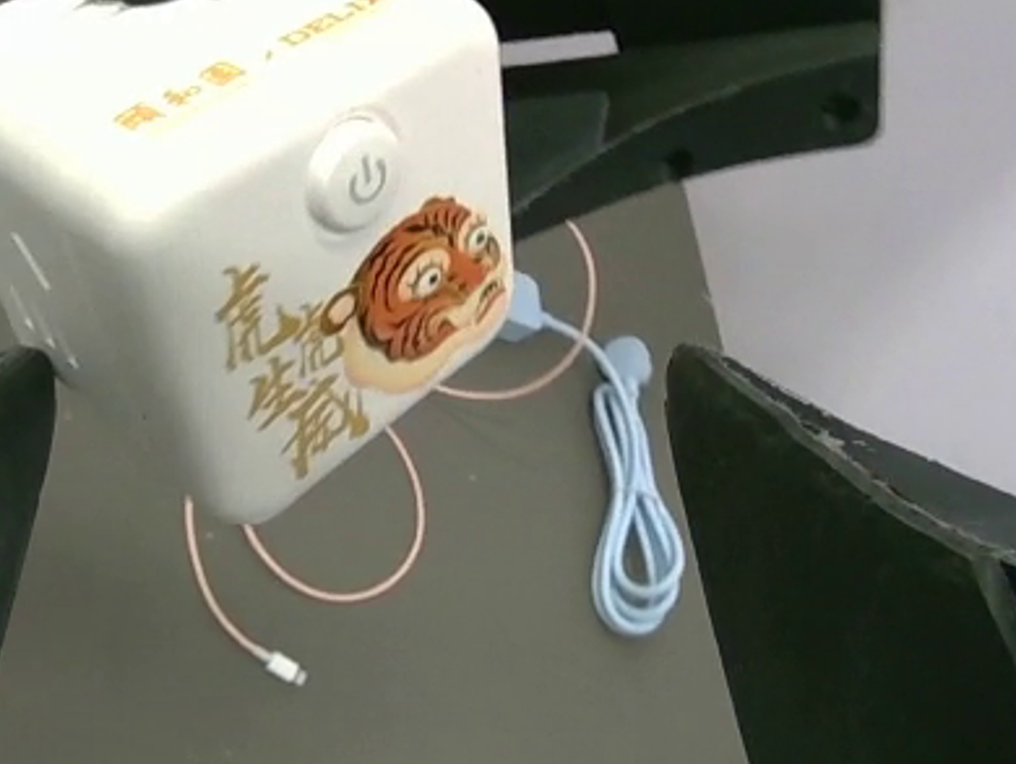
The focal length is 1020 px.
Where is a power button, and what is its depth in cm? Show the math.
Pixel: (352, 165)
Edges: (352, 118), (352, 230)
Apparent size = 230 - 118 = 112 px
True size ≈ 1.2 cm
Distance = focal length × true size / apparent size = 1020 × 1.2 / 112 = 10.9 cm
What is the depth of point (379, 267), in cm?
12.0
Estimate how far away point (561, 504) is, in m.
0.673
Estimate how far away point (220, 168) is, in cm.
10.0
